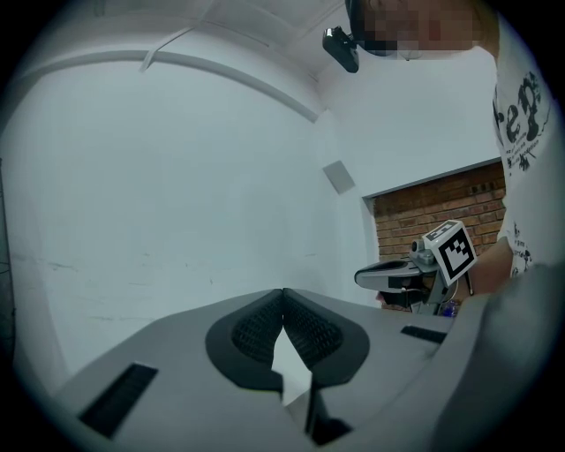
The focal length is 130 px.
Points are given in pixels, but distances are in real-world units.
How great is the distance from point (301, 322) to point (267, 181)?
61.2 centimetres

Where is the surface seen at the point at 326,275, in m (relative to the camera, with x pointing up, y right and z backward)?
(-0.307, 0.259, -0.758)

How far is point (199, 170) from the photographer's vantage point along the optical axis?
1.438 feet

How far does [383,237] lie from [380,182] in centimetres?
43.0

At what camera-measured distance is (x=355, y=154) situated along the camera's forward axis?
2.952 feet

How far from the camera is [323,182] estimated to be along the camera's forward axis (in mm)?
909

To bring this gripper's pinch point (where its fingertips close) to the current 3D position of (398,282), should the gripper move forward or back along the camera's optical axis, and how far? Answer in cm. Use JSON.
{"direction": "forward", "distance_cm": 2.6}

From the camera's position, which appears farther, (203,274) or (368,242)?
(368,242)

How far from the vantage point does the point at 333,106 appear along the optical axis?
103.6cm

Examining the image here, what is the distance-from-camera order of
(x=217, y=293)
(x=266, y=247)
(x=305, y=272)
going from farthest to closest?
(x=305, y=272) > (x=266, y=247) > (x=217, y=293)

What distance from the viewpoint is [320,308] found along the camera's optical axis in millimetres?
73

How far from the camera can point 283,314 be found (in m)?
0.100

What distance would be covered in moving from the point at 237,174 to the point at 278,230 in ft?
1.016

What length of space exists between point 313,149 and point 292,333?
1.088m

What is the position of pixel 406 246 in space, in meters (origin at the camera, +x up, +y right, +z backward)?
(-0.156, 0.892, -0.759)

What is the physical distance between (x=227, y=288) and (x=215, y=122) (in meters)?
0.726

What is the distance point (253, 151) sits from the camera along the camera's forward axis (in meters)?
0.601

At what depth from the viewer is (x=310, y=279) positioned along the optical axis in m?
0.675

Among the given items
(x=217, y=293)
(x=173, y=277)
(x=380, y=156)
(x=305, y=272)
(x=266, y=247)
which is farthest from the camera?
(x=380, y=156)

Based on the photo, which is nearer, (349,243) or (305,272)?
(305,272)

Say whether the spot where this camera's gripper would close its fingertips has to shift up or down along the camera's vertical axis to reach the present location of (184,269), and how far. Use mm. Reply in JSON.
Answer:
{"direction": "down", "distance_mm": 92}

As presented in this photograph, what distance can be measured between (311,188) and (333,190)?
0.267 metres

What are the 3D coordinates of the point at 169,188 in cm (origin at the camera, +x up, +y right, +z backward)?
(12.7, -39.3, -36.7)

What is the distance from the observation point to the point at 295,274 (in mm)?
623

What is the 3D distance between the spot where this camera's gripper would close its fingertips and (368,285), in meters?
0.128

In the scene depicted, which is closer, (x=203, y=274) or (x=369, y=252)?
(x=203, y=274)

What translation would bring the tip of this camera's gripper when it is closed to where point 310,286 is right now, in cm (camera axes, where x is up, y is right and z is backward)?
(-27.5, 13.6, -55.8)
